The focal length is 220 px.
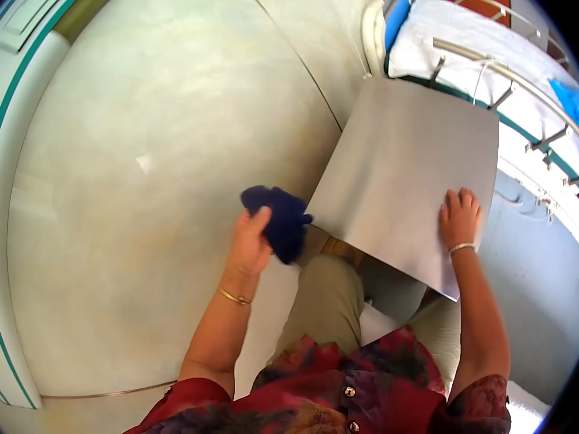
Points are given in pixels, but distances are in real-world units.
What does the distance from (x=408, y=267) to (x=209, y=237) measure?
0.847 metres

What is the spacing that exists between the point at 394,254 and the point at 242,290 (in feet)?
2.582

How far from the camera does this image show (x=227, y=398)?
227mm

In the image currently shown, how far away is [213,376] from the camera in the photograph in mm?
246

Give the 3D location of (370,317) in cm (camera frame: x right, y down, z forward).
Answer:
(19.9, 23.8, 47.1)

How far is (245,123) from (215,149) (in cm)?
8.7

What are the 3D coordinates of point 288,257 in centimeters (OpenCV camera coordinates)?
(-0.1, 8.4, 45.8)

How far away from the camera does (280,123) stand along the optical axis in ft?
1.663

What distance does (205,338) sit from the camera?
27.8 centimetres

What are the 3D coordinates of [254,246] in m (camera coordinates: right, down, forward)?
(-0.050, 0.042, 0.311)

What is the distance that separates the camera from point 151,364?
434 mm

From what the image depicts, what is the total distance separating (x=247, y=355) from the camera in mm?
808

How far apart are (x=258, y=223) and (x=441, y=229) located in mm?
335

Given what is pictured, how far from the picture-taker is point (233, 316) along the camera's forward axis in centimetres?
30.2

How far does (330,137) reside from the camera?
67.8 centimetres

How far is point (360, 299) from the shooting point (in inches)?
19.15
